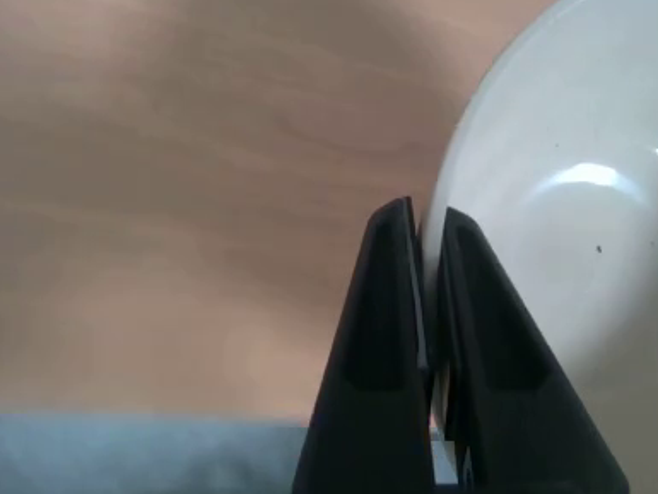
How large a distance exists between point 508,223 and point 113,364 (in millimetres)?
115

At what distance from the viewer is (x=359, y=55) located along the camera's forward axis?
8.68 inches

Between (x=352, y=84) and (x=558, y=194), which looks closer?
(x=558, y=194)

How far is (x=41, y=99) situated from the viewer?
17.5 cm

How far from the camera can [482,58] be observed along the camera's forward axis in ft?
0.794

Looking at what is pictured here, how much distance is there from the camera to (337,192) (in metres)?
0.198

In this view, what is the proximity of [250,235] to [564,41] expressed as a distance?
4.26 inches

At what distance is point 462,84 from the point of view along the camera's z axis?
0.767ft

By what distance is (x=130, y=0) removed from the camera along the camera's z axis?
0.640 ft

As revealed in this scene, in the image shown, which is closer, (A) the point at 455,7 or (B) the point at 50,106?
(B) the point at 50,106

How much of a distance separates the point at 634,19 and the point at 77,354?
0.163 m

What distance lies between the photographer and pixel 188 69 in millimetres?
194

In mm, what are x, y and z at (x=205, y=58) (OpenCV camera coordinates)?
(-42, -65, 198)

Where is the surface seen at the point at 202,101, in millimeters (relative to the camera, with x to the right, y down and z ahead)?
(-42, -49, 192)

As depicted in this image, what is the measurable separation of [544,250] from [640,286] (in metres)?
0.034

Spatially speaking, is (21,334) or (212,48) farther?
(212,48)

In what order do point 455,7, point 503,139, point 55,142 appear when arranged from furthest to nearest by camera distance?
point 455,7, point 55,142, point 503,139

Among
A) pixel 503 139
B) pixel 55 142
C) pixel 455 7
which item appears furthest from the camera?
pixel 455 7

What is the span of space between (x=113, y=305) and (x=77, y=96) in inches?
2.62

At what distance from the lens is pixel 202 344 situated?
16.8 centimetres

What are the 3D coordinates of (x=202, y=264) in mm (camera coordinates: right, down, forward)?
(-38, 5, 175)

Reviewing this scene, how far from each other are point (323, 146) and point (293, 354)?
0.075 metres

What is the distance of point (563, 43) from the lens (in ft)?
0.393
